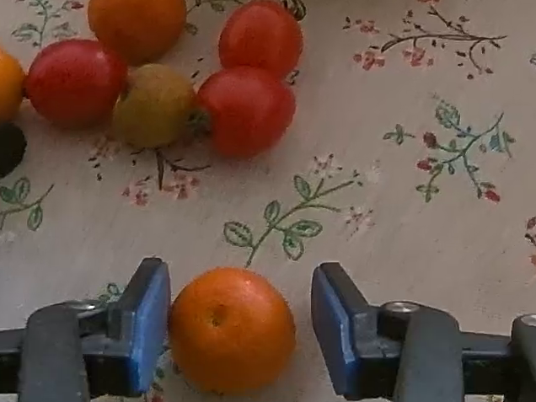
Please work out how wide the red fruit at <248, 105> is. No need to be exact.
The breadth of the red fruit at <248, 105> is about 3 cm.

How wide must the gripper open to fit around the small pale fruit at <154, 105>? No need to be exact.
Measured across, the small pale fruit at <154, 105> comes to 2 cm.

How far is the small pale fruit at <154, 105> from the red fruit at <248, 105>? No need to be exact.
The actual distance between the small pale fruit at <154, 105> and the red fruit at <248, 105> is close to 3 cm.

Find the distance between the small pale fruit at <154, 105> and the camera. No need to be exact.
The small pale fruit at <154, 105> is at a depth of 19 cm.

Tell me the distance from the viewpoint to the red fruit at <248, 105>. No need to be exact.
In this image, the depth of the red fruit at <248, 105> is roughly 19 cm.

